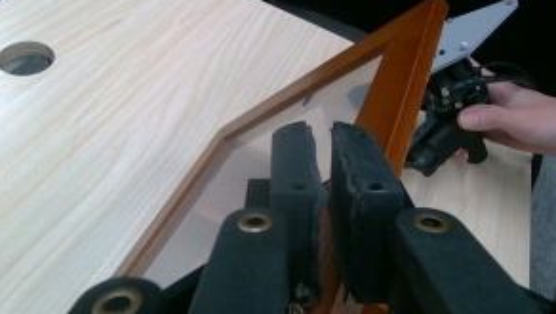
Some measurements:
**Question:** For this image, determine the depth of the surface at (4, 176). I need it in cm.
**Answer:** 32.8 cm

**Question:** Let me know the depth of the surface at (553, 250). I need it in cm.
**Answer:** 129.5 cm

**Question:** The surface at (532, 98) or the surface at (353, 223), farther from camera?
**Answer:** the surface at (532, 98)

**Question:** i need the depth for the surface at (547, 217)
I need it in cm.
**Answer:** 137.1 cm

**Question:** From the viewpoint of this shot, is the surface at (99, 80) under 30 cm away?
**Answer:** no

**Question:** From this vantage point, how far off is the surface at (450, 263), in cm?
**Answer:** 6.3 cm

